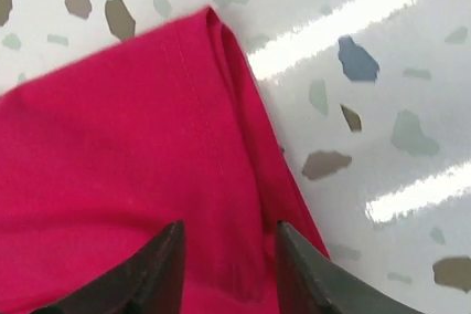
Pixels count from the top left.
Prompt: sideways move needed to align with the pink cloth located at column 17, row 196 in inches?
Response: Left by 4.0 in

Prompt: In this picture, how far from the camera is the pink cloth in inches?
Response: Approx. 8.2 in

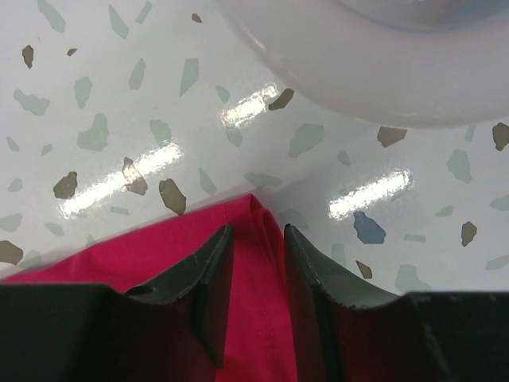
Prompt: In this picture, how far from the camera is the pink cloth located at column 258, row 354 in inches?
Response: Approx. 6.9 in

